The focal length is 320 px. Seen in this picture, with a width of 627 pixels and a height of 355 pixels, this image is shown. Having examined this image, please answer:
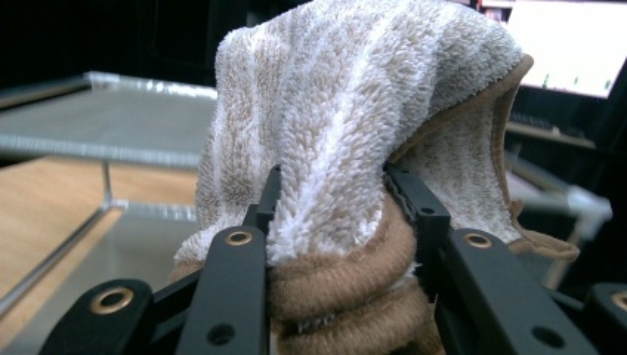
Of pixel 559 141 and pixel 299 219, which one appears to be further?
pixel 559 141

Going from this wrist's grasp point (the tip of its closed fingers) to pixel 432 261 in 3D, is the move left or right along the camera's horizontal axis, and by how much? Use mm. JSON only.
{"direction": "right", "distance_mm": 20}

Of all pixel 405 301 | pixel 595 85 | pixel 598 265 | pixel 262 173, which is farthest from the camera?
pixel 595 85

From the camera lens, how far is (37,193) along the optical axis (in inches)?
19.06

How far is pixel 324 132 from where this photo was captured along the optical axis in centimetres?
8.1

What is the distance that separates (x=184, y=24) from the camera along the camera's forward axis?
144.9cm

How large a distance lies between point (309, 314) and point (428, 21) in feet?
0.27

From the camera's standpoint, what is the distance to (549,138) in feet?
3.61

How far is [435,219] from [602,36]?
1704mm

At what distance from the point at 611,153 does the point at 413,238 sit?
1.30 m

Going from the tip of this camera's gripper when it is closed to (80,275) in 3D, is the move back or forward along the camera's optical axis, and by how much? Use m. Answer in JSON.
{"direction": "forward", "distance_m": 0.235}

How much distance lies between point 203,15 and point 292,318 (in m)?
1.63

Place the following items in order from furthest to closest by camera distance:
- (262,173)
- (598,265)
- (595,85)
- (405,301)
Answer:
(595,85) → (598,265) → (262,173) → (405,301)

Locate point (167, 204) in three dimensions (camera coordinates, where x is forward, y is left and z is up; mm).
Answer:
(512, 232, -44)

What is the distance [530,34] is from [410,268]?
1.70 meters

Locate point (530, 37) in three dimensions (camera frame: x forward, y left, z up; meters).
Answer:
(1.367, -0.932, 0.599)

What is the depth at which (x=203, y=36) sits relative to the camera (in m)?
1.46

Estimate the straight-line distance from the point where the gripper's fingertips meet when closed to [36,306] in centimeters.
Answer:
35.4

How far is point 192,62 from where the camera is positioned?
1510 millimetres

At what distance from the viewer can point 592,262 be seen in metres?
1.09

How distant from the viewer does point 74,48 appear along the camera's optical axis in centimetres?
126.7

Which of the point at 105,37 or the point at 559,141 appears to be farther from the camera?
the point at 105,37

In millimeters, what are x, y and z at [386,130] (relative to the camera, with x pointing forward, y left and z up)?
(83, -19, 12)

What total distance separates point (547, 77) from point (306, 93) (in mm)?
1687

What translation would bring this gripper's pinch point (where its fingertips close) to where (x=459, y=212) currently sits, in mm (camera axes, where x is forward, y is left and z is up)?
(12, -48, -7)

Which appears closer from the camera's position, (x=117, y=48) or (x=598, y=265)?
(x=598, y=265)

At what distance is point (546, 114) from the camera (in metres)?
1.49
